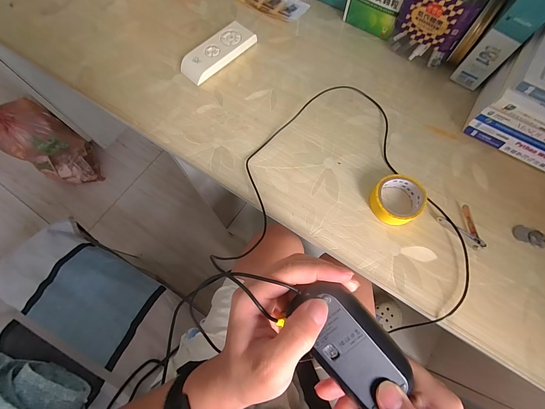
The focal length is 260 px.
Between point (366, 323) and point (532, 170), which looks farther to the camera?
point (532, 170)

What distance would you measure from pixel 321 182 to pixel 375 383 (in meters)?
0.227

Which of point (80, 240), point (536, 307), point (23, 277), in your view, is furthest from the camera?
point (80, 240)

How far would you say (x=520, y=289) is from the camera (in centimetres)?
30.4

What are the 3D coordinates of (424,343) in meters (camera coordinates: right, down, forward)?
(0.489, 0.446, 0.839)

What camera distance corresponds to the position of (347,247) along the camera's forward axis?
322mm

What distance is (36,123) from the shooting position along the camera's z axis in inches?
35.65

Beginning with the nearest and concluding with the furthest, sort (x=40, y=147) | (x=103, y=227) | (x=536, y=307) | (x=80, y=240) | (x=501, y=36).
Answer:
1. (x=536, y=307)
2. (x=501, y=36)
3. (x=80, y=240)
4. (x=40, y=147)
5. (x=103, y=227)

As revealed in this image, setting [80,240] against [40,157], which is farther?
[40,157]

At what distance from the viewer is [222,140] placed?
373 millimetres

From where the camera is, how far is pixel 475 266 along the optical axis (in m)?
0.311

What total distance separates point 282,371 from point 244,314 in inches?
1.73

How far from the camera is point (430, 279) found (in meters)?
0.309

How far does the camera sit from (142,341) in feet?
1.607

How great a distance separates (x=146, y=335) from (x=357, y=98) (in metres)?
0.558

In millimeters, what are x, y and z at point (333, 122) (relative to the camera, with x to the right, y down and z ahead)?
(89, -121, 385)

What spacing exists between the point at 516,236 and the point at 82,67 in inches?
26.10

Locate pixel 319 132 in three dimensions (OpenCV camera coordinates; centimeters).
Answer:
(6.8, -10.5, 37.8)

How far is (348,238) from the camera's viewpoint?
325mm

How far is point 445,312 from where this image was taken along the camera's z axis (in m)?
0.294

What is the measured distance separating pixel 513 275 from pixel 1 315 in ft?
2.648

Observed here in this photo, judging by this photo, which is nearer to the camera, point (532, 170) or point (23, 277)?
point (532, 170)

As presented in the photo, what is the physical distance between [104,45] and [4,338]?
0.540 meters
